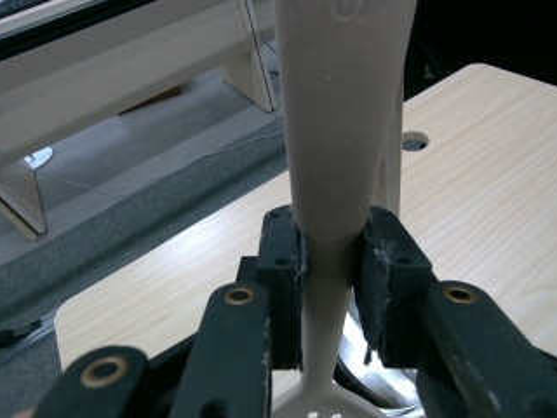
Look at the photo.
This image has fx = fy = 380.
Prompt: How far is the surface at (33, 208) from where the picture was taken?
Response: Close to 1525 mm.

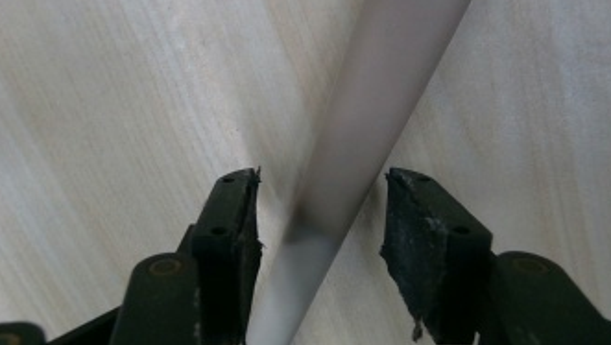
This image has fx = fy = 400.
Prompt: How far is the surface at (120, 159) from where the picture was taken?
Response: Close to 120 mm.

